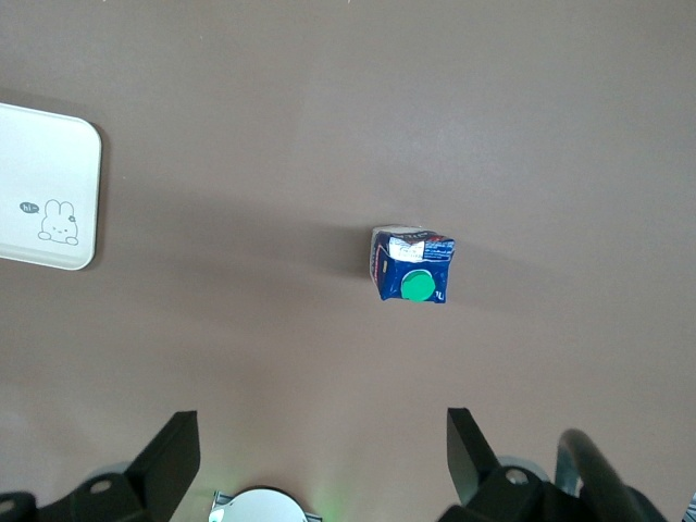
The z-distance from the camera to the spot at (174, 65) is 56.8cm.
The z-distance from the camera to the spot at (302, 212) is 60.6cm.
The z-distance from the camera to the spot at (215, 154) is 59.2cm.
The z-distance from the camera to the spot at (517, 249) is 60.9cm.
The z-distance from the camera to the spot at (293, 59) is 56.4cm.
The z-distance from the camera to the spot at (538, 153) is 58.0cm.
